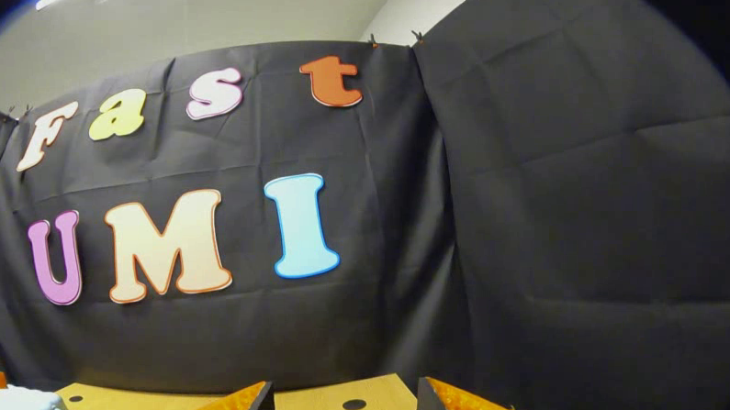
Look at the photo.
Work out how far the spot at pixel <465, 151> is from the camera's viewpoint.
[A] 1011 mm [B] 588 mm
A
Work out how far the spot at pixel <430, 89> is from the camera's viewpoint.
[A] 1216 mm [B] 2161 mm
A
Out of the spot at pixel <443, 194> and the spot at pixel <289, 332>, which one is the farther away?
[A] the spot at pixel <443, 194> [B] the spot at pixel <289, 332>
A
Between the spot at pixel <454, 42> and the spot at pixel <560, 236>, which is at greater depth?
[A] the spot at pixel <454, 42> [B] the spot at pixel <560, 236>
A
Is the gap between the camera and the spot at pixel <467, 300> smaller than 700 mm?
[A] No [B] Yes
A
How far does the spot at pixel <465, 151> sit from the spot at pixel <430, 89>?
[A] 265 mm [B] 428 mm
B
